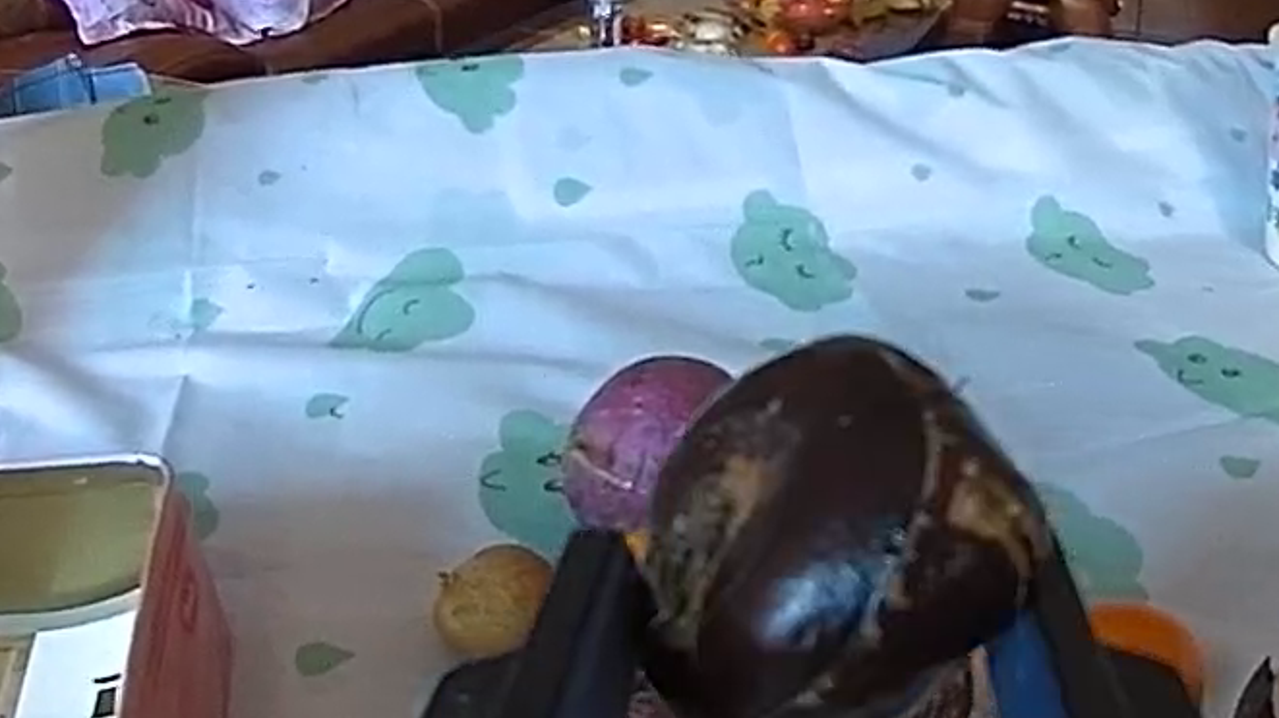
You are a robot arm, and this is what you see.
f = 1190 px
How wide is the dark purple wrinkled fruit at 848,531, so I know how far to open the claw? A rough figure will do.

4 cm

Could you check which is nearer to the camera, the tan round fruit at 482,610 or the dark purple wrinkled fruit at 848,531?
Options: the dark purple wrinkled fruit | the tan round fruit

the dark purple wrinkled fruit

